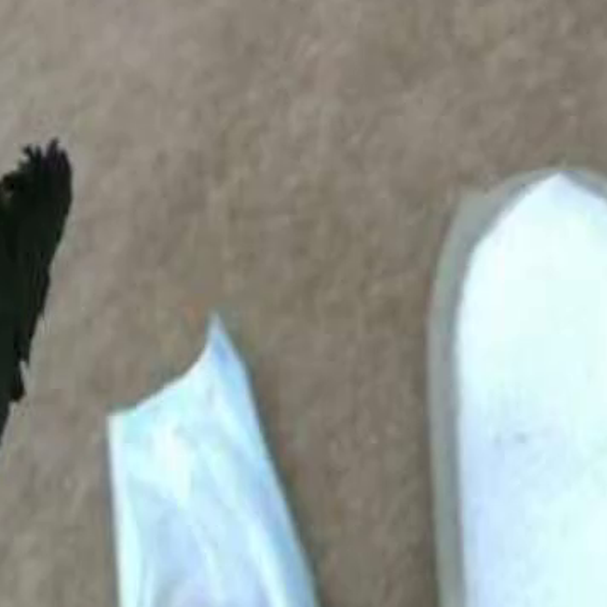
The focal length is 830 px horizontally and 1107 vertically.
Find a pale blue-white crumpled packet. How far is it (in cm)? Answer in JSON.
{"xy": [213, 560], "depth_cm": 24.5}
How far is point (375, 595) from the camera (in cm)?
24.8
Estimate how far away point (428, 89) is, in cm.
31.3
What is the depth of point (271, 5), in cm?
33.9
